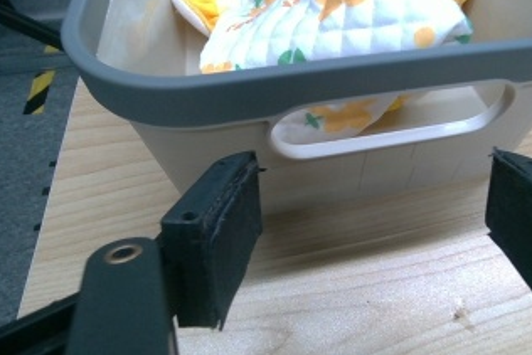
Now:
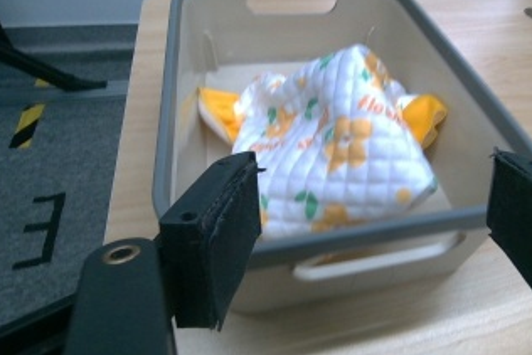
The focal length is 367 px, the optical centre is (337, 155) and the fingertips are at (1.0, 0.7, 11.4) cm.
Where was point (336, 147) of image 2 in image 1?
out of view
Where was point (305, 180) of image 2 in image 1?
[291, 37]
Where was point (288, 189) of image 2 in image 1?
[270, 50]
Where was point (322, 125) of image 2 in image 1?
out of view
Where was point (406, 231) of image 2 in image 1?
[428, 69]
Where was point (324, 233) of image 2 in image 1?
[309, 64]
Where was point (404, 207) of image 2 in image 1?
[426, 48]
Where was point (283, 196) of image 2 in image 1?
[264, 59]
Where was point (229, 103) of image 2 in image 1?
out of view
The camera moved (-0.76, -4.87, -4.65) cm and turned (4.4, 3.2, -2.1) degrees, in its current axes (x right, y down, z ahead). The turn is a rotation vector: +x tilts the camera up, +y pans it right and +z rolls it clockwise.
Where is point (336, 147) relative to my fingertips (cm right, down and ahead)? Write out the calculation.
Same point in image 1: out of view, so can't triangulate
Depth ≈ 19.0 cm
Right of the camera = (x − centre x) × depth ÷ focal length = (336 − 337) × 19.0 ÷ 367 = -0.1 cm
Down from the camera = (y − centre y) × depth ÷ focal length = (147 − 155) × 19.0 ÷ 367 = -0.4 cm
From the fingertips = (right, down, depth) − fingertips = (-0.1, -0.4, 19.0) − (1.0, 0.7, 11.4) = (-1.1, -1.1, 7.6) cm
Between the fingers? no
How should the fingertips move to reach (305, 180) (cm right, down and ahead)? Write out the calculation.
Same point in image 1: (291, 37)
Lens distortion: small
With the camera's turn undone = (291, 37) rotated by (-4.4, -3.2, 2.1) degrees = (275, 65)
Parallax in y = 65 − 180 = -115 px
Pixels from centre = 65 − 155 = -90 px
Depth = (focal length × move down − pixels from centre × move ahead) ÷ parallax = (367 × (-4.87) − (-90) × (-4.65)) ÷ (-115) = (-1787.29 − 418.5) ÷ (-115) = -2205.79 ÷ (-115) = 19.2 cm
Right of the camera = (x − centre x) × depth ÷ focal length = (305 − 337) × 19.2 ÷ 367 = -1.7 cm
Down from the camera = (y − centre y) × depth ÷ focal length = (180 − 155) × 19.2 ÷ 367 = 1.3 cm
From the fingertips = (right, down, depth) − fingertips = (-1.7, 1.3, 19.2) − (1.0, 0.7, 11.4) = (-2.7, 0.6, 7.8) cm
Between the fingers? no
